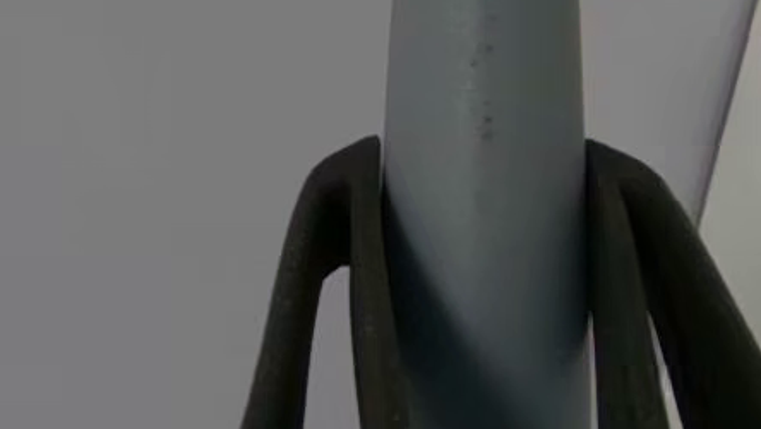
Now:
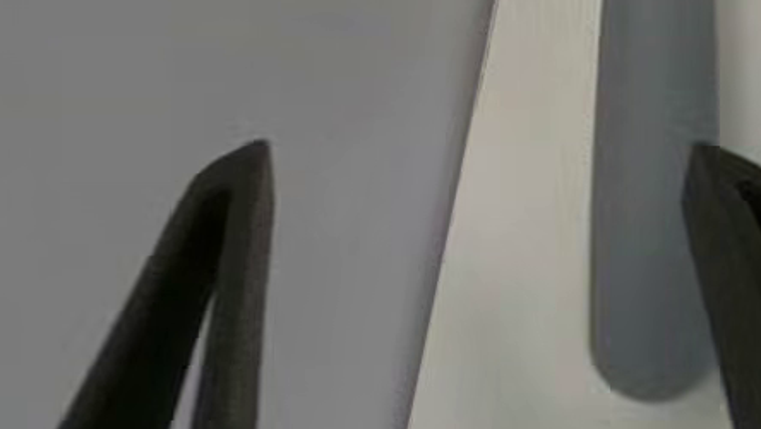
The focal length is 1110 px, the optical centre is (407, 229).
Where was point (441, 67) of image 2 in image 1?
out of view
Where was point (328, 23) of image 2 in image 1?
out of view
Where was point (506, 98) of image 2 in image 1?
out of view
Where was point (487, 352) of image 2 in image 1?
out of view
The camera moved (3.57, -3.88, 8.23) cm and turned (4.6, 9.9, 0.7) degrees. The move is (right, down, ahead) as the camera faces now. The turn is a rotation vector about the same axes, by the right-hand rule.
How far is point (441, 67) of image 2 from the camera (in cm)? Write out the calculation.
In image 1: out of view, so can't triangulate
Depth by eye ~ 24.4 cm
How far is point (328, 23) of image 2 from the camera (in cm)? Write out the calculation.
In image 1: out of view, so can't triangulate
Depth by eye ~ 21.6 cm
